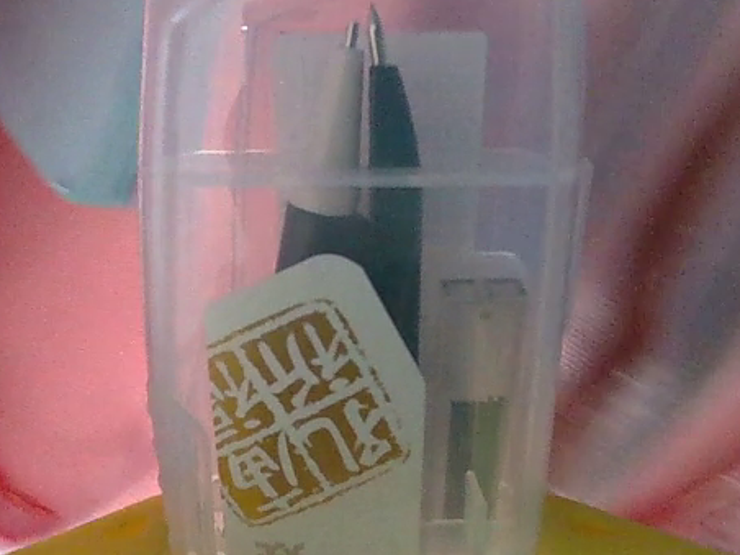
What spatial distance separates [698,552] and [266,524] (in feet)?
0.160

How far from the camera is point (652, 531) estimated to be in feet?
0.253

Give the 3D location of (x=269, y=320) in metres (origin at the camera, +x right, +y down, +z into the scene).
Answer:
(-0.011, 0.005, 0.070)

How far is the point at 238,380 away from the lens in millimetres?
71

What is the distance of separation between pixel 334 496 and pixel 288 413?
1.1 centimetres

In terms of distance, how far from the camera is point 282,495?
2.85 inches

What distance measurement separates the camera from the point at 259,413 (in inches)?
2.82

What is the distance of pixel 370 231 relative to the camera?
71 millimetres

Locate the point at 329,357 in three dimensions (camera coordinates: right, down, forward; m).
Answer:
(-0.004, 0.009, 0.071)

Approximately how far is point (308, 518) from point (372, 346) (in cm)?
2.1

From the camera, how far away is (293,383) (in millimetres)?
71

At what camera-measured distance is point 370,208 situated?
0.234 ft

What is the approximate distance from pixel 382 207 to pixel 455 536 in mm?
40

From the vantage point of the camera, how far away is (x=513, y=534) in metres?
0.077
